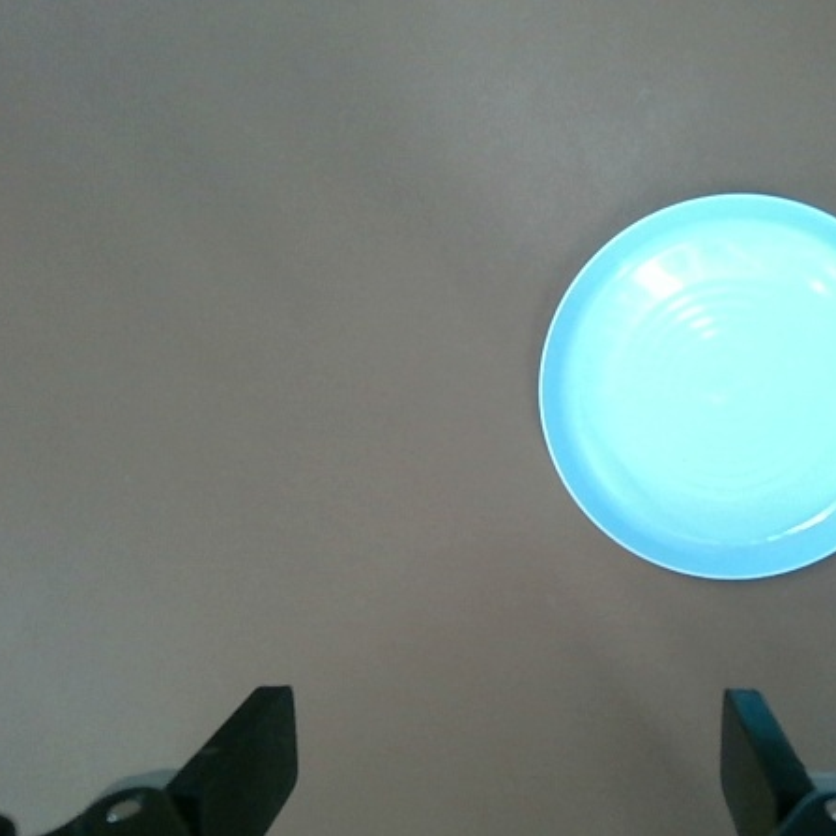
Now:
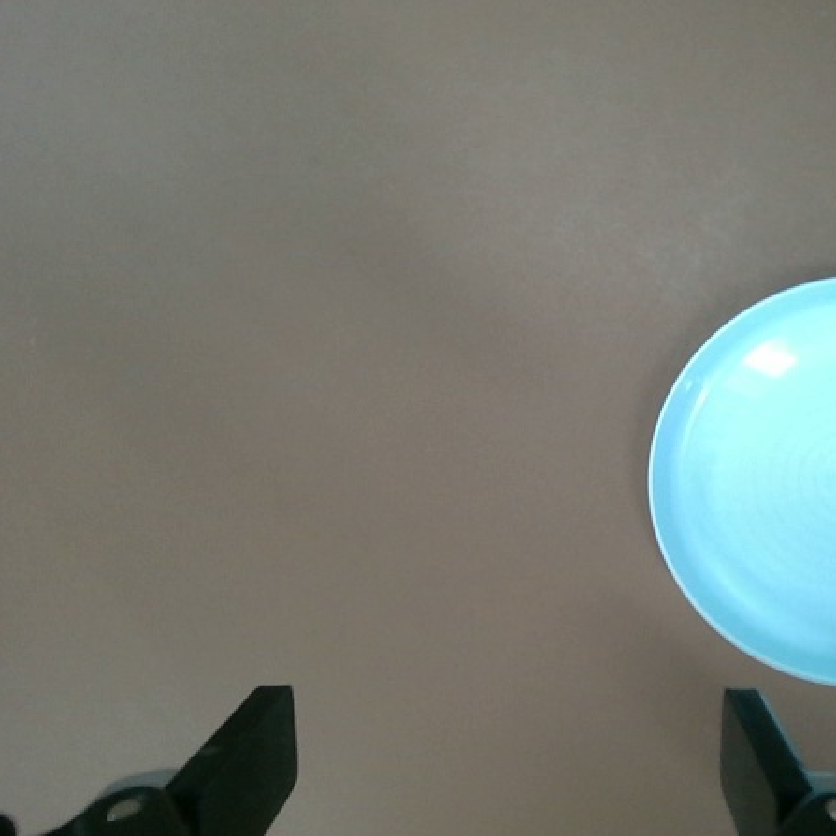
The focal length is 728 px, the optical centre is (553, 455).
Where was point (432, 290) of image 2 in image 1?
[374, 124]
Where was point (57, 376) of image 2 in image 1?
out of view
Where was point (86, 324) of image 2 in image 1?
out of view
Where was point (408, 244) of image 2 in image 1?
[359, 71]
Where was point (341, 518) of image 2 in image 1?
[234, 335]
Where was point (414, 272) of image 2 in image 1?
[359, 101]
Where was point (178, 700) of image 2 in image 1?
[24, 490]
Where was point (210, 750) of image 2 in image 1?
on the gripper
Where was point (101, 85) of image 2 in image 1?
out of view
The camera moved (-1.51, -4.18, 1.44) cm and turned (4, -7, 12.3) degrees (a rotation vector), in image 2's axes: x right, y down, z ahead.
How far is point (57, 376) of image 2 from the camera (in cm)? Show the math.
Match in image 1: out of view, so can't triangulate
Depth ≈ 49.4 cm
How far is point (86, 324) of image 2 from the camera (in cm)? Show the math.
Match in image 1: out of view, so can't triangulate
Depth ≈ 48.3 cm
